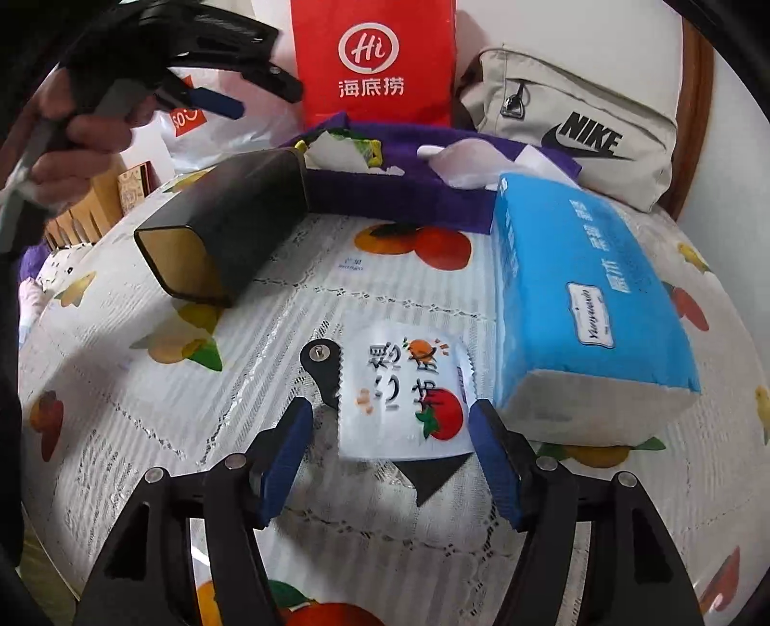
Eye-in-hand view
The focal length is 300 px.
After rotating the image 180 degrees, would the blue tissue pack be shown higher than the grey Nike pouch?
yes

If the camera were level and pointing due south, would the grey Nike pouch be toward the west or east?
west

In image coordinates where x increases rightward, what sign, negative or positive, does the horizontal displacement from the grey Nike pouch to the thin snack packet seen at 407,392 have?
negative

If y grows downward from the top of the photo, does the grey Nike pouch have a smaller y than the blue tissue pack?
yes

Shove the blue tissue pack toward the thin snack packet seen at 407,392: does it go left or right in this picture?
left

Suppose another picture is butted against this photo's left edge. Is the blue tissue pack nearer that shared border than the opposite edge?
no

